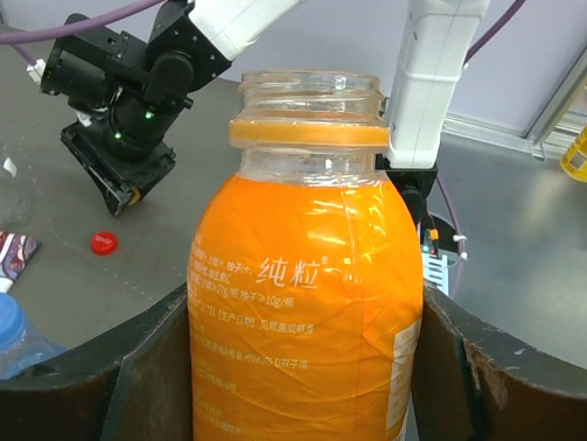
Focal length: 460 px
> Can you tell how much farther the camera is from pixel (517, 19) than from pixel (581, 359)?
A. 66 millimeters
B. 139 millimeters
C. 293 millimeters
B
> Camera-wise, pixel (351, 399) or pixel (195, 55), which is closer?
A. pixel (195, 55)
B. pixel (351, 399)
B
> Distance of pixel (586, 194) from the lens?
A. 751 millimeters
B. 1597 millimeters
C. 3398 millimeters
D. 7226 millimeters
A
> Work out how far pixel (479, 313) is from the camera's viewpoint.
A. 1042 millimeters
B. 1898 millimeters
C. 315 millimeters
D. 573 millimeters
D
> Pixel (475, 18) is how far from the camera?
A. 373 millimeters
B. 641 millimeters
C. 1100 millimeters
D. 1887 millimeters
A
> Estimate how far pixel (581, 359) lies from pixel (479, 313) in the physical scene.
A. 198 millimeters
B. 134 millimeters
B
